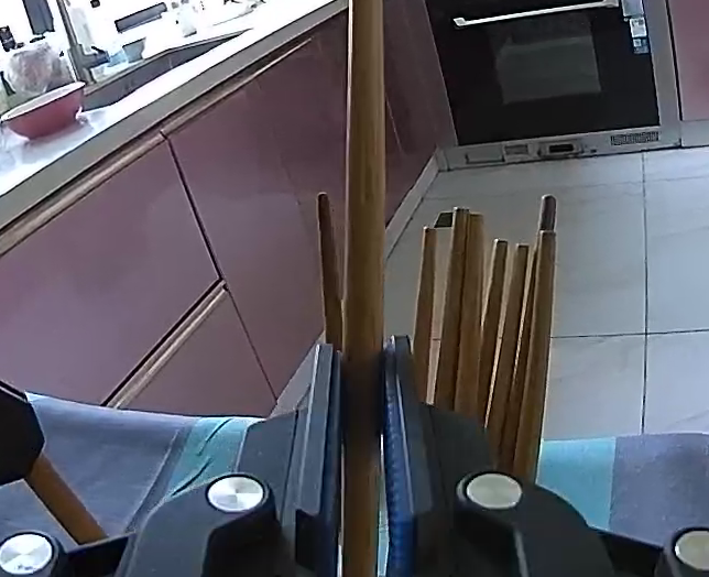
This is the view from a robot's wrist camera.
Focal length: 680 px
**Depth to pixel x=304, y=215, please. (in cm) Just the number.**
156.5

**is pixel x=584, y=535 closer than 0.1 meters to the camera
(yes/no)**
Yes

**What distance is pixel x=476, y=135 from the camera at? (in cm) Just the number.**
231.3

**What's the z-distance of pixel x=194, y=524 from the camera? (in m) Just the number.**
0.076

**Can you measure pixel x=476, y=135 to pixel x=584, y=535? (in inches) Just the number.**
92.3

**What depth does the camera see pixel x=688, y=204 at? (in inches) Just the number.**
70.9

